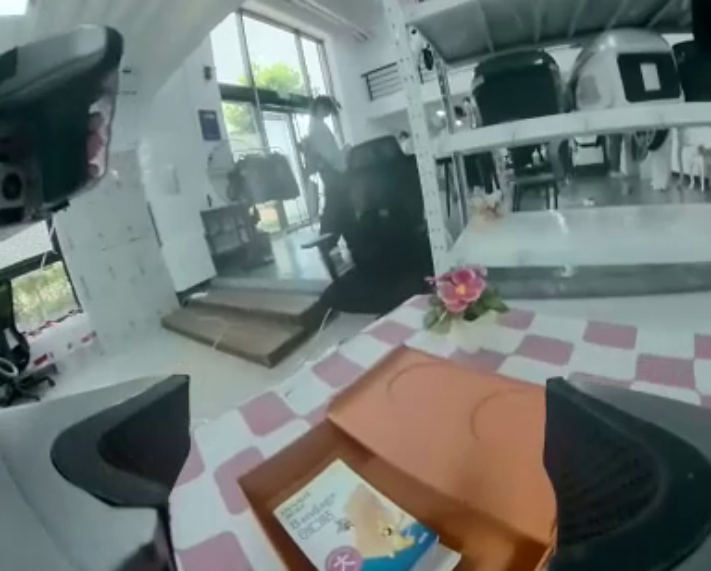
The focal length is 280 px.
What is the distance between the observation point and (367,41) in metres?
4.587

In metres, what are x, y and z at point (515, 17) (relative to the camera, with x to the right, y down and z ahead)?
(0.538, -0.877, 0.598)

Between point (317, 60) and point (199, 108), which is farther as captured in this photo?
point (317, 60)

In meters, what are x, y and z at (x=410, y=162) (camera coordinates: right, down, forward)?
(0.279, -0.626, 1.323)

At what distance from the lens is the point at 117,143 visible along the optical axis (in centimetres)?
229.5

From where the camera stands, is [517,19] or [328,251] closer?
[517,19]

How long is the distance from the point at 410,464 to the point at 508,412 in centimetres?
10.6

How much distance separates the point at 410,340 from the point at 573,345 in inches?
10.91

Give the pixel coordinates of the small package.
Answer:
(365, 549)

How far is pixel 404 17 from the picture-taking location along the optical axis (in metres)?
0.600

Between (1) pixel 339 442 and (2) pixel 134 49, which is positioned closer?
(1) pixel 339 442

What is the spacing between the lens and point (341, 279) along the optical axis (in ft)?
4.927

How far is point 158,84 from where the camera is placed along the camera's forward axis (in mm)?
2285

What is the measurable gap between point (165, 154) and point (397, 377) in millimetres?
3653

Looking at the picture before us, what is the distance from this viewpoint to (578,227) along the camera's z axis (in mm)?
855

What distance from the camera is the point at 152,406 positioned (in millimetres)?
85

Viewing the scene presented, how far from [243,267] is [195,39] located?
2.455 meters

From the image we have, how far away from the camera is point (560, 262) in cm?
69.6
